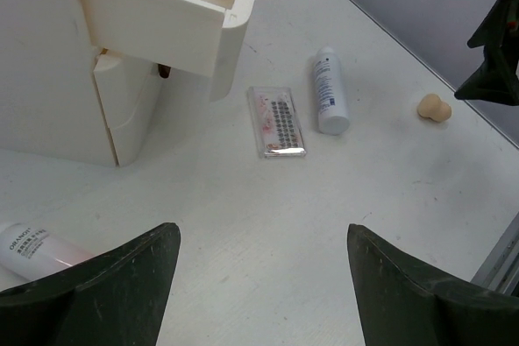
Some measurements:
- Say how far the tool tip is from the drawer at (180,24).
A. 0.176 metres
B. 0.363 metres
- A
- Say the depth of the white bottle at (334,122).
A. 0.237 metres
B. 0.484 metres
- B
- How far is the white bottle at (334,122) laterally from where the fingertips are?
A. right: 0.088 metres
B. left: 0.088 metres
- A
